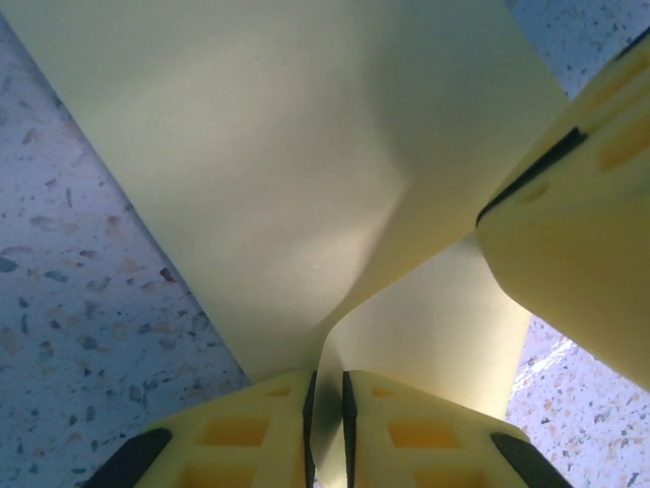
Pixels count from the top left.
lens-to-paper seen at [305, 153] distance - 8.7cm
camera distance difference the surface at [311, 459] vs the surface at [393, 435] - 2.0cm
the surface at [219, 42] camera range - 8.0cm
